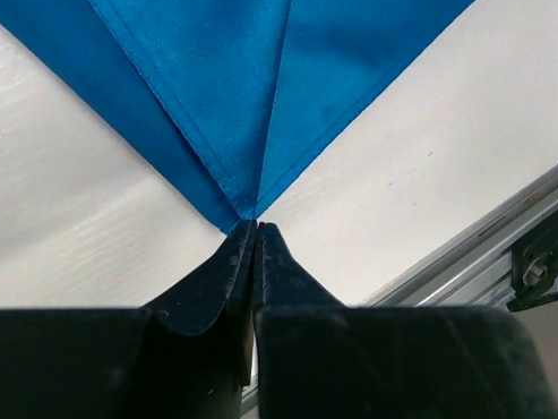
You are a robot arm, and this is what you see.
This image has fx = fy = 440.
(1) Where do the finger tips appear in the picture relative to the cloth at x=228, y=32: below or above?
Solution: below
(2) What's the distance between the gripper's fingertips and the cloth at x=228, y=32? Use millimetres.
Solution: about 74 mm
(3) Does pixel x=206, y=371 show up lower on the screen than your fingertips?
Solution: yes
